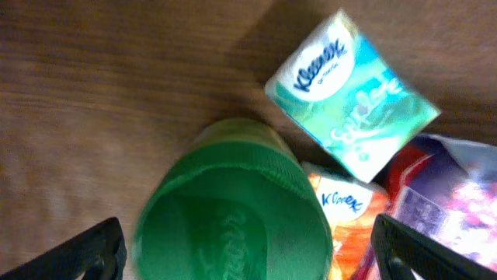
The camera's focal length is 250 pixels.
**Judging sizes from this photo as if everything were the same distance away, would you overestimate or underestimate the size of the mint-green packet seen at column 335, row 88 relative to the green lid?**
underestimate

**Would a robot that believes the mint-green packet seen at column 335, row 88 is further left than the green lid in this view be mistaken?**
yes

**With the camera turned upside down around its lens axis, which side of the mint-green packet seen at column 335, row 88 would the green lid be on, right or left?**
right

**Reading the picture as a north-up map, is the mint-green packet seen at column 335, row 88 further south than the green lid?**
no

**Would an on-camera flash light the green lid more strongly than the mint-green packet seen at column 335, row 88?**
yes

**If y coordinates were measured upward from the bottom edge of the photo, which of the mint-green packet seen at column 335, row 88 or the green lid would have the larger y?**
the mint-green packet

